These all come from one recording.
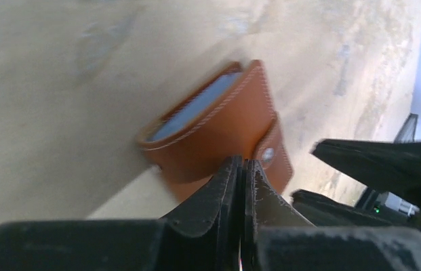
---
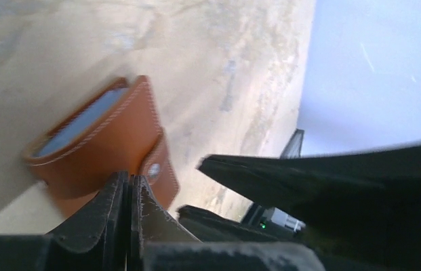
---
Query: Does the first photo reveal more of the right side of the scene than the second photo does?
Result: no
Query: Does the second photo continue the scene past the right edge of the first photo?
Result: yes
